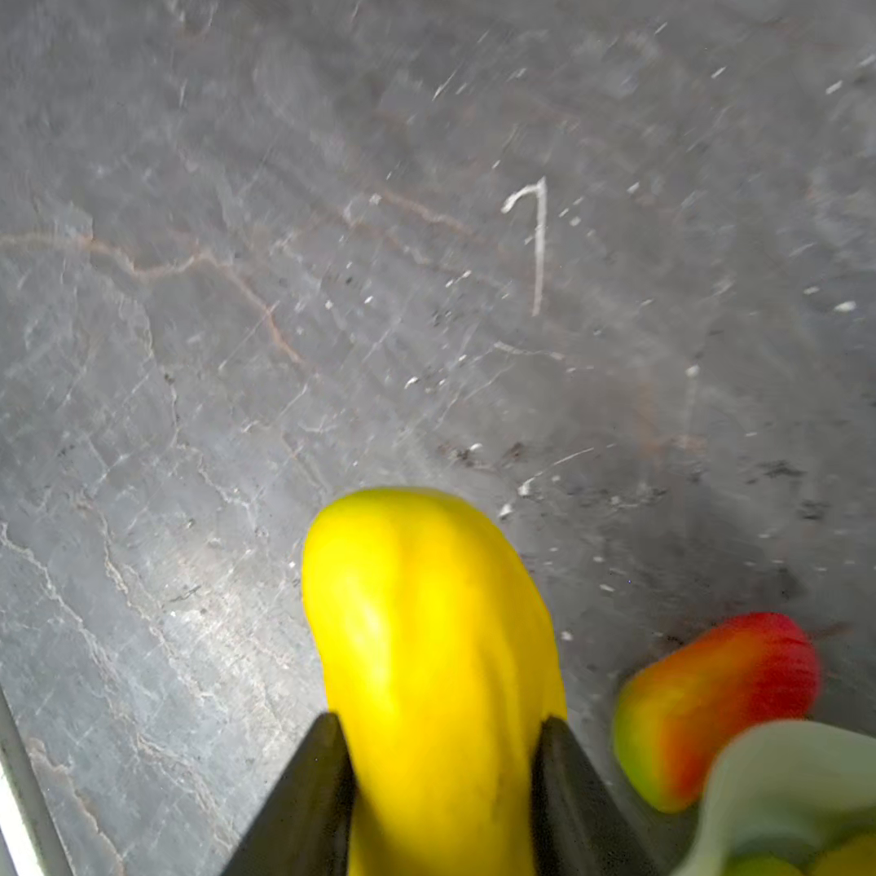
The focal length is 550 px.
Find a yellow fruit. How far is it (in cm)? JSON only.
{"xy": [429, 618], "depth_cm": 8.1}
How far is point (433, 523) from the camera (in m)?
0.090
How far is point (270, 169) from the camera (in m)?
0.295
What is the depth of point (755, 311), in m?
0.259
